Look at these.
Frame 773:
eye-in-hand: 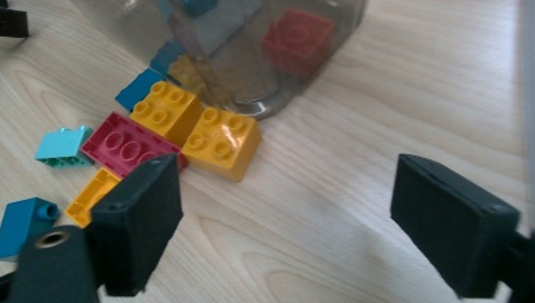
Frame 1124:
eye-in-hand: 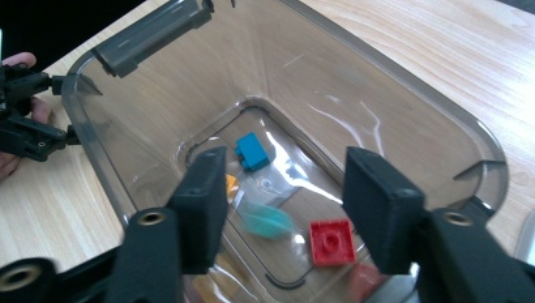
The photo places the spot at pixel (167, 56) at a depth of 237mm.
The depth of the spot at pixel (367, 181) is 84mm.
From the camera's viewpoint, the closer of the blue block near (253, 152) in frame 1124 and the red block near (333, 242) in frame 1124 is the red block.
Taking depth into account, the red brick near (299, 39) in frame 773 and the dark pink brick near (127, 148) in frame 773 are 117mm apart.
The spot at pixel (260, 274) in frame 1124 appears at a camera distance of 238mm.
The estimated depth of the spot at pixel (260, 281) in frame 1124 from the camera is 235mm.
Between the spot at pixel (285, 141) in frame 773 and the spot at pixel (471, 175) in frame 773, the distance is 93mm.
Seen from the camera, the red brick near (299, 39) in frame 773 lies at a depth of 137mm.
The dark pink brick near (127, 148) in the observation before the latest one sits 169mm from the camera.
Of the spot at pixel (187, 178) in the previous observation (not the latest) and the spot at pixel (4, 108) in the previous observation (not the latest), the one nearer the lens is the spot at pixel (187, 178) in the previous observation (not the latest).
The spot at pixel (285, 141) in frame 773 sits 163mm from the camera.
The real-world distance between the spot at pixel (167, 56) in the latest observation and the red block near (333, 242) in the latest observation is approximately 204mm.
